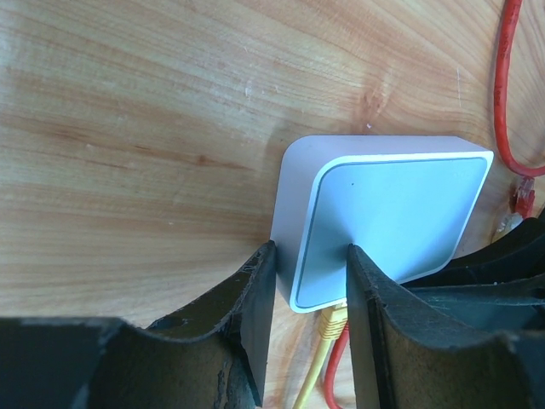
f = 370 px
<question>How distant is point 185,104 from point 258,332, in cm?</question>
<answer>7 cm</answer>
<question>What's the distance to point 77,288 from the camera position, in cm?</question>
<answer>13 cm</answer>
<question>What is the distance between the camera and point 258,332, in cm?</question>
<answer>9 cm</answer>
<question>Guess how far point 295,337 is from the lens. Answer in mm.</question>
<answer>195 mm</answer>
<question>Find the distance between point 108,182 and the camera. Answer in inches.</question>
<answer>5 in</answer>
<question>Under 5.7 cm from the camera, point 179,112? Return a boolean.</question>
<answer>False</answer>
